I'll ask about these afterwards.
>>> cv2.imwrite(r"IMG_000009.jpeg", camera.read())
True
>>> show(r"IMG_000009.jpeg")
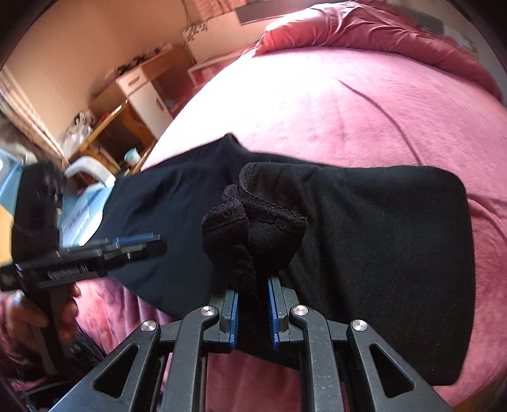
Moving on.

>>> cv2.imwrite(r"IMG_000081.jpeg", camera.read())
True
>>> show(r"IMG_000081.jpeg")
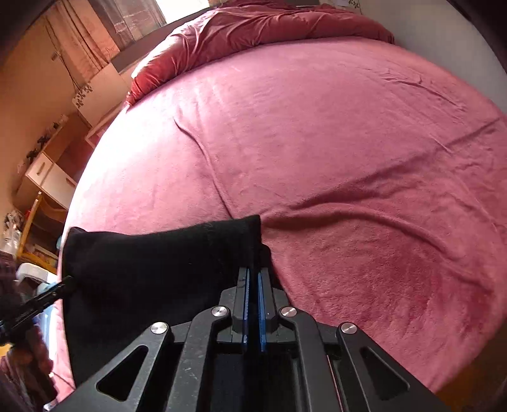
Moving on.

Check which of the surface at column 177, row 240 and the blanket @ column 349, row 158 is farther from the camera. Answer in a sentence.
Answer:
Given the surface at column 177, row 240 and the blanket @ column 349, row 158, the farther one from the lens is the blanket @ column 349, row 158.
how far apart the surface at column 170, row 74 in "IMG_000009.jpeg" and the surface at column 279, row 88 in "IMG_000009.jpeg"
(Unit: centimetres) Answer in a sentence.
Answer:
The direct distance between the surface at column 170, row 74 in "IMG_000009.jpeg" and the surface at column 279, row 88 in "IMG_000009.jpeg" works out to 193.4 centimeters.
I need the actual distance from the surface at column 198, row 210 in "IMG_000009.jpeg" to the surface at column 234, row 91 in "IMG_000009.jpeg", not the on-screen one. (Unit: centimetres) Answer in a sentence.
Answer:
The actual distance between the surface at column 198, row 210 in "IMG_000009.jpeg" and the surface at column 234, row 91 in "IMG_000009.jpeg" is close to 43.1 centimeters.
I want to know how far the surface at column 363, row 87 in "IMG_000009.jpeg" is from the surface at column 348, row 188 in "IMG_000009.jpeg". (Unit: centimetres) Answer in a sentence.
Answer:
The segment joining the surface at column 363, row 87 in "IMG_000009.jpeg" and the surface at column 348, row 188 in "IMG_000009.jpeg" has a length of 35.1 centimeters.
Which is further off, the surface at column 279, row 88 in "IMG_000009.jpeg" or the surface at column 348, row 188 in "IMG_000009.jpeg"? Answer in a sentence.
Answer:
Looking at the surface at column 279, row 88 in "IMG_000009.jpeg" and the surface at column 348, row 188 in "IMG_000009.jpeg", the one further back is the surface at column 279, row 88 in "IMG_000009.jpeg".
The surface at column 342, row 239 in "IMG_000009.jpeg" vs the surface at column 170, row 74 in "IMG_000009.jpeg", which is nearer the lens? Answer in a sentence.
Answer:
Measured from the camera, the closer of the surface at column 342, row 239 in "IMG_000009.jpeg" and the surface at column 170, row 74 in "IMG_000009.jpeg" is the surface at column 342, row 239 in "IMG_000009.jpeg".
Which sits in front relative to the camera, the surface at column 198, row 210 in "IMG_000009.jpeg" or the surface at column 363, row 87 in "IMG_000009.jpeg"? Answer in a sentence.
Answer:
Between the surface at column 198, row 210 in "IMG_000009.jpeg" and the surface at column 363, row 87 in "IMG_000009.jpeg", the one more in the foreground is the surface at column 198, row 210 in "IMG_000009.jpeg".
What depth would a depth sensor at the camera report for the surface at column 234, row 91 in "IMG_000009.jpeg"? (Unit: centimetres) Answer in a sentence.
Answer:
In camera coordinates, the surface at column 234, row 91 in "IMG_000009.jpeg" has a depth of 47.3 centimeters.
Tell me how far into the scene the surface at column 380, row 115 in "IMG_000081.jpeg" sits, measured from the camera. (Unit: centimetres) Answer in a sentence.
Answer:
The surface at column 380, row 115 in "IMG_000081.jpeg" appears at a camera distance of 23.0 centimeters.
